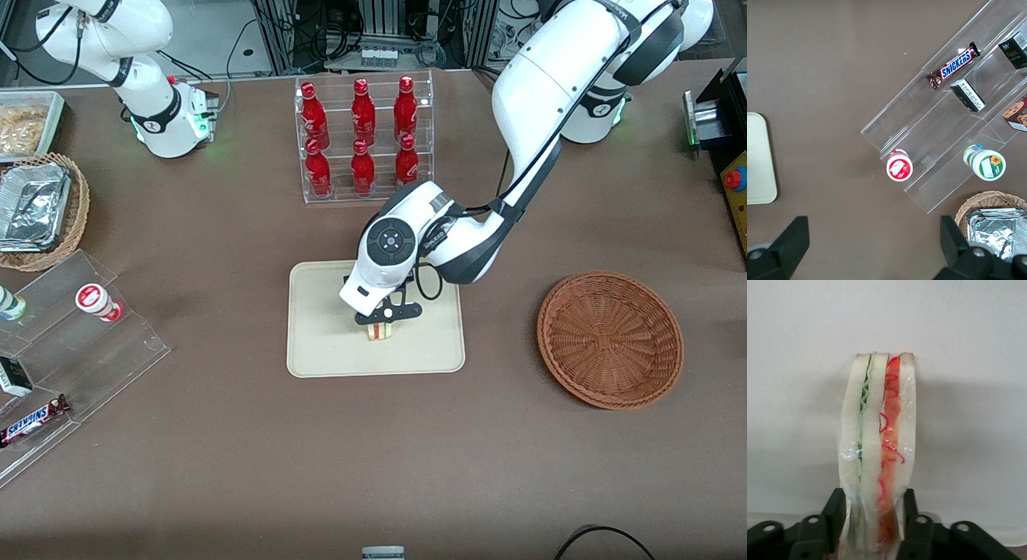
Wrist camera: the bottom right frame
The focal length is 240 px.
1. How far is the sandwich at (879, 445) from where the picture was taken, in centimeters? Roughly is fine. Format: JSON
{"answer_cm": 15}
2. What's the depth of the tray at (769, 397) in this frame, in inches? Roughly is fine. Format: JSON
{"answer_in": 8}
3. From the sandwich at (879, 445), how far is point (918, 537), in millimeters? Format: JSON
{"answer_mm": 62}
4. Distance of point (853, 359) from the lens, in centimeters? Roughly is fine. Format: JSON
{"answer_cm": 19}
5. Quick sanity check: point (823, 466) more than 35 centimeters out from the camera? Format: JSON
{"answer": false}
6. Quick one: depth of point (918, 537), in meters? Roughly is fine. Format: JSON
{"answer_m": 0.10}
